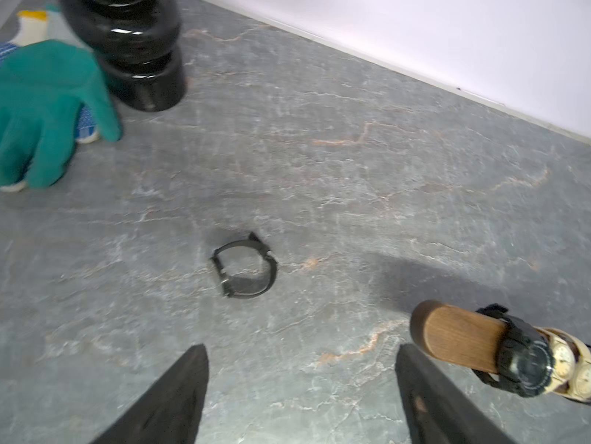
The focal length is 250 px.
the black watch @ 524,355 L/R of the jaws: Right
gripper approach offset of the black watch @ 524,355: 8.8 cm
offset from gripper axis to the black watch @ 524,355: Right by 20.9 cm, down by 12.0 cm
